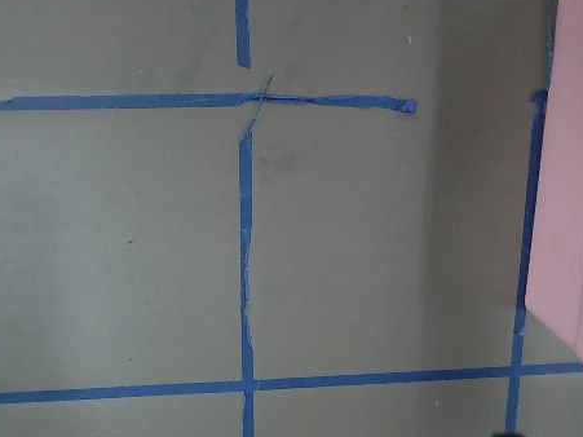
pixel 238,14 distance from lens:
0.446 meters
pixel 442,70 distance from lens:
0.475 meters
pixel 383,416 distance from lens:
0.526 meters
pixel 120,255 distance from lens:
0.467 meters
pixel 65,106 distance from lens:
0.441 meters
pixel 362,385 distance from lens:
0.518 meters
